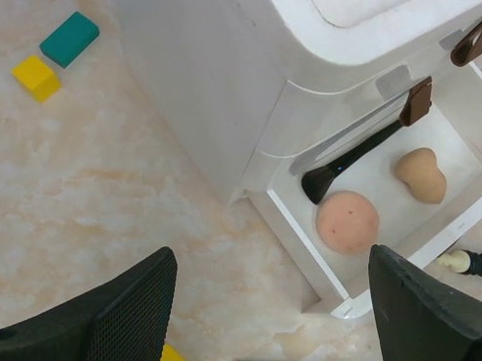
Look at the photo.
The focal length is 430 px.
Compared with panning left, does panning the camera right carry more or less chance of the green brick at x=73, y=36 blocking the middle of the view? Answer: less
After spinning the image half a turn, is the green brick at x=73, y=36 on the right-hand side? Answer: yes
